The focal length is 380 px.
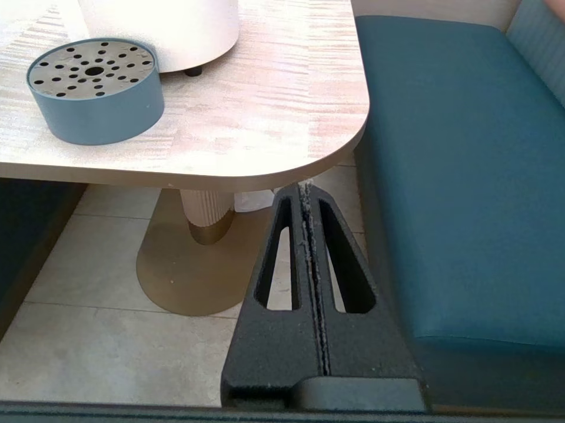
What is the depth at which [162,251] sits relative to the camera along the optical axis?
1173 millimetres

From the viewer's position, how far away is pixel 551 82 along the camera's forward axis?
3.620 feet

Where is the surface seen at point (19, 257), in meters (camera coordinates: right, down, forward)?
(-0.703, 0.122, 0.984)

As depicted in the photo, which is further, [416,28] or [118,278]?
[416,28]

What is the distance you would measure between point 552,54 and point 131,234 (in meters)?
1.353

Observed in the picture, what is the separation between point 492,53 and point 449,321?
965 millimetres

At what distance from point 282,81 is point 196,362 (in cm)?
77.1

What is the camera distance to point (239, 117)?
1.320 feet

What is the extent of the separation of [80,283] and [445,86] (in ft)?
3.827

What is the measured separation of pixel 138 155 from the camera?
1.165 feet

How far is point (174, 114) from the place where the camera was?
0.403 metres

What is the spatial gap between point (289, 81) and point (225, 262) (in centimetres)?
78.8

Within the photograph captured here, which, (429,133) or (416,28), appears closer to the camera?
(429,133)

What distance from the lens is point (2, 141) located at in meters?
0.360

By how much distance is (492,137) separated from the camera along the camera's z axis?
0.908 metres

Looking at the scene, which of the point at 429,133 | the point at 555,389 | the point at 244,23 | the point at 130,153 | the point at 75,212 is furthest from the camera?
the point at 75,212

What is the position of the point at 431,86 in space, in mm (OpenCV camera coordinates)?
(399, -340, 1049)

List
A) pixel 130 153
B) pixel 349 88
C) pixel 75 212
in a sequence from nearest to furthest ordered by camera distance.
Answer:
pixel 130 153 < pixel 349 88 < pixel 75 212

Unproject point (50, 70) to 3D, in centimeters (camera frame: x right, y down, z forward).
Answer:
(-22.6, -13.8, 36.1)

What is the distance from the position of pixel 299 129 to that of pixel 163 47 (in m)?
0.177

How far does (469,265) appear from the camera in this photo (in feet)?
2.176

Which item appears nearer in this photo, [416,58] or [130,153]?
[130,153]

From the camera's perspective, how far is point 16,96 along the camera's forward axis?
41.3 cm
